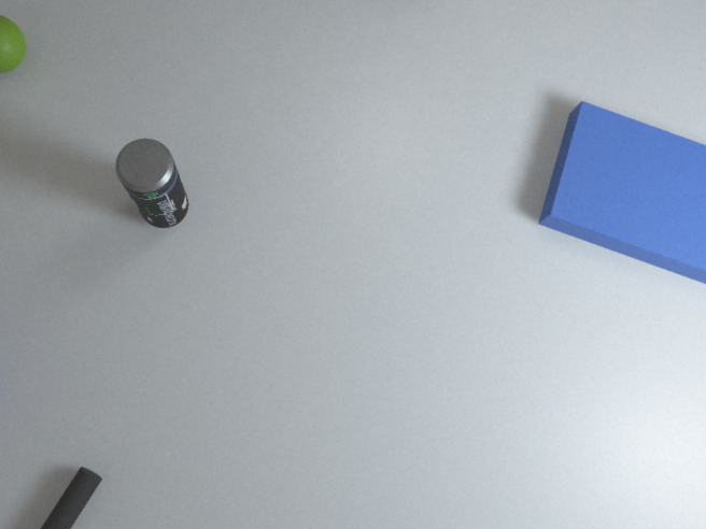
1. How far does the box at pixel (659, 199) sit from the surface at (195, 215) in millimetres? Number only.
518
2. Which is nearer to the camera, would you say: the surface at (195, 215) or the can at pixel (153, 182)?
can at pixel (153, 182)
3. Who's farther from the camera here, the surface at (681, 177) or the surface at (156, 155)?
surface at (681, 177)
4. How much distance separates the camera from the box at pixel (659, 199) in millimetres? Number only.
817
